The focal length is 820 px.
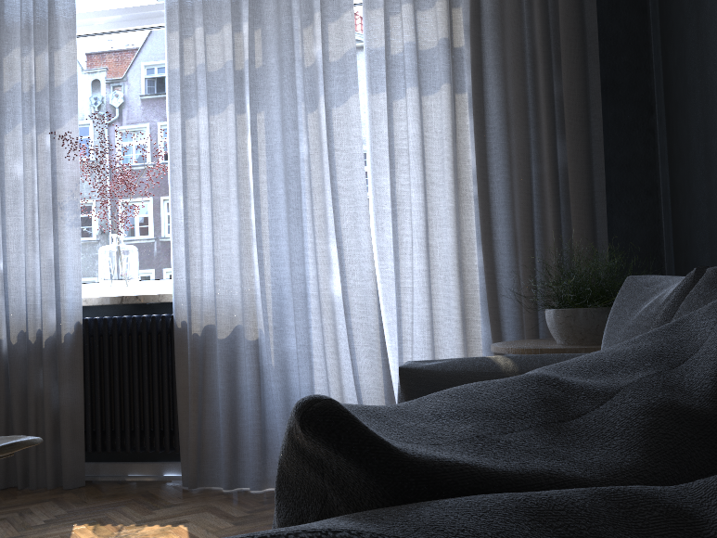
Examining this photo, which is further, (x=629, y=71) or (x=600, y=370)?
(x=629, y=71)

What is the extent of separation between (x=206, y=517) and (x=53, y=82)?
2.02m

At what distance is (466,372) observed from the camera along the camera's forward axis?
2.14 metres

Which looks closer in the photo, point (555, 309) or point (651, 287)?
point (651, 287)

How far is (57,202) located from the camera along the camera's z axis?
12.0ft

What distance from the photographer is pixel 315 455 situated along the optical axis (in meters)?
0.49

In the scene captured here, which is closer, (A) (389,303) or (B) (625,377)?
(B) (625,377)

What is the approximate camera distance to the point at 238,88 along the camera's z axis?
3.48 metres

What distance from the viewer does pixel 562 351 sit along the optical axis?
2.31m

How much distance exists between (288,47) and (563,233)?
137 cm

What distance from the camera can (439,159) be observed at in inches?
130

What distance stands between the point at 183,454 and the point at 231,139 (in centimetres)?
136

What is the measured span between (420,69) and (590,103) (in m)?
0.69

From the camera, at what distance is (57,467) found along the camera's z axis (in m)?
3.66

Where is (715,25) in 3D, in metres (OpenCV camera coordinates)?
(0.99, -0.67, 2.25)

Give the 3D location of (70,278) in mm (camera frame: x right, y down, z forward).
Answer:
(-1275, 43, 3657)

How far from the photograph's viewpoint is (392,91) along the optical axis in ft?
11.0

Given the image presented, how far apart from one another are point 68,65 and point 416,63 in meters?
1.58

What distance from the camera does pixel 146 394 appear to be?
11.8ft

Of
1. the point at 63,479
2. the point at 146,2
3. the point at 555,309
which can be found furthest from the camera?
the point at 146,2

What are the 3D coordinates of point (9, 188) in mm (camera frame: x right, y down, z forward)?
(-1563, -360, 3707)

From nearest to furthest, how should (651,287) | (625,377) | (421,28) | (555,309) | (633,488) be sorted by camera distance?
(633,488), (625,377), (651,287), (555,309), (421,28)

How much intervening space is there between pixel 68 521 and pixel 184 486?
582mm
